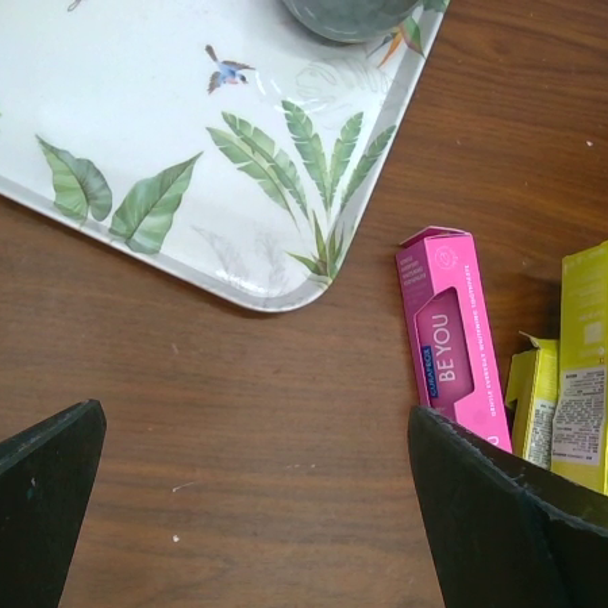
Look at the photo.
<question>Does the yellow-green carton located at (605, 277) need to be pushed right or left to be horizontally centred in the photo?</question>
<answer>left</answer>
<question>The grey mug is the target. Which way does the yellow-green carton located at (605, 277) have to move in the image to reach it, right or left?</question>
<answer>left</answer>
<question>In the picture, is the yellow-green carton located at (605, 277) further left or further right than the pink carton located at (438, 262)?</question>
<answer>right</answer>
